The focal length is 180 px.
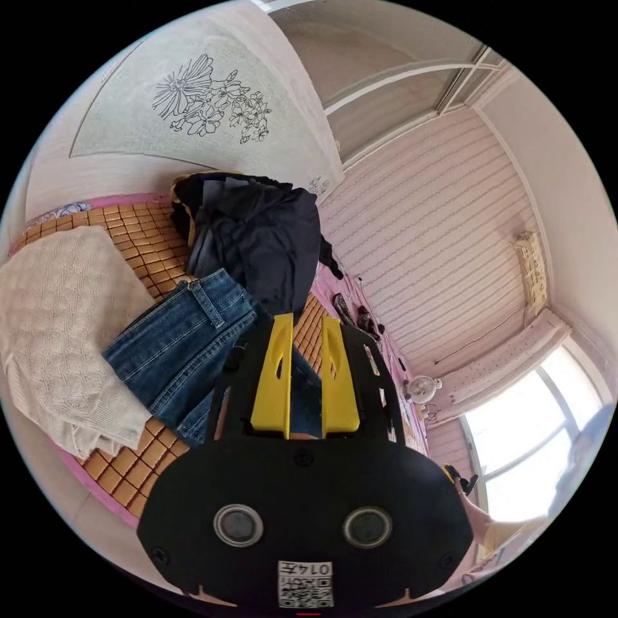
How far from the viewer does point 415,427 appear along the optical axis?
1210 mm

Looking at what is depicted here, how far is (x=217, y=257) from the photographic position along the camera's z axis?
1.100 ft

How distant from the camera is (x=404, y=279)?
6.140 ft

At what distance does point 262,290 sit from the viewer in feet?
1.409

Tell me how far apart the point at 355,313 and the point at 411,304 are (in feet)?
3.624

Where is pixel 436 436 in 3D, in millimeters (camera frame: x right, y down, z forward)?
(1571, 1515, 1647)

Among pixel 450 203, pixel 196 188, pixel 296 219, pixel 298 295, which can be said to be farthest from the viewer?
pixel 450 203

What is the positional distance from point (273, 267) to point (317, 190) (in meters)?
1.255

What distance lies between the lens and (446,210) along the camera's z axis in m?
1.373

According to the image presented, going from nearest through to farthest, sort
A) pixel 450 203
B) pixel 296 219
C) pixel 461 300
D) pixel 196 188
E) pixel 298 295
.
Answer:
pixel 196 188, pixel 296 219, pixel 298 295, pixel 450 203, pixel 461 300

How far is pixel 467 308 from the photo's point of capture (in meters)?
1.794

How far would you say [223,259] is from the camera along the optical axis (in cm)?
33.9

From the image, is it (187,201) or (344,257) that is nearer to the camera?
(187,201)

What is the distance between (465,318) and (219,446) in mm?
2721

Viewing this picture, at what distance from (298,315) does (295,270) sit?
16.9cm

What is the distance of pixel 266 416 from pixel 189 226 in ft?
1.587

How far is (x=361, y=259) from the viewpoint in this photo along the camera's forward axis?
190.2cm

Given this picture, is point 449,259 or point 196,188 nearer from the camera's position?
point 196,188

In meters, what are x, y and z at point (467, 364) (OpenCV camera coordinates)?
(2.322, 0.728, 2.060)

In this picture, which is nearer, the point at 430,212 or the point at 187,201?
the point at 187,201

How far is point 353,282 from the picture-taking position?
1.801 m

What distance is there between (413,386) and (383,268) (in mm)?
1255

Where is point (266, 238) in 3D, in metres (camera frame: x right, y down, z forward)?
(-0.101, -0.170, 0.374)
